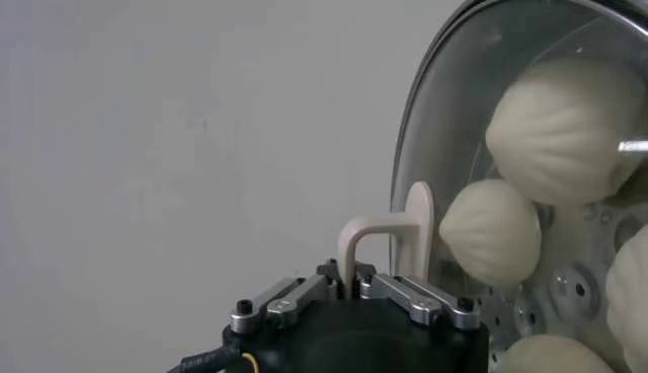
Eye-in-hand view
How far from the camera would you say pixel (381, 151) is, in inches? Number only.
19.9

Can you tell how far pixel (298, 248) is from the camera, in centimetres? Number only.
51.6

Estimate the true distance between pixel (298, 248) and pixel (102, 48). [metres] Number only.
0.409

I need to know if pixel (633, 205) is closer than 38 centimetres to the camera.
Yep

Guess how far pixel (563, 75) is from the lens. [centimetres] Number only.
15.2

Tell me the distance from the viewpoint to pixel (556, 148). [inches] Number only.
6.0

